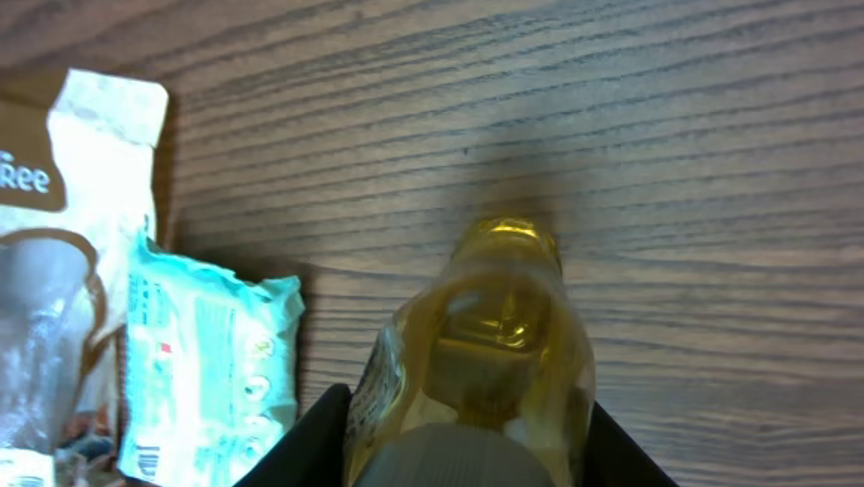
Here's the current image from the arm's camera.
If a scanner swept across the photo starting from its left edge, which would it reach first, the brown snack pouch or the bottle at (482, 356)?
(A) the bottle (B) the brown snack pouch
(B)
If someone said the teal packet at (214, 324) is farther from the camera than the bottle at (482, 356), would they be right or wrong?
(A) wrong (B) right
(B)
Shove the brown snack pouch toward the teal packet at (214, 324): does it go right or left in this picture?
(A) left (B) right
(B)
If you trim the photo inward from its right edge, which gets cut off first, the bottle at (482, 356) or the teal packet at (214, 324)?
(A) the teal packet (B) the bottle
(B)
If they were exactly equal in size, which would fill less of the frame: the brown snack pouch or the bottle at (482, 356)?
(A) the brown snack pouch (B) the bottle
(A)
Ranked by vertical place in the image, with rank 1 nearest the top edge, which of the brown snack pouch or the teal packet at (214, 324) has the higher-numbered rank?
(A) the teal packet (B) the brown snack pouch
(A)
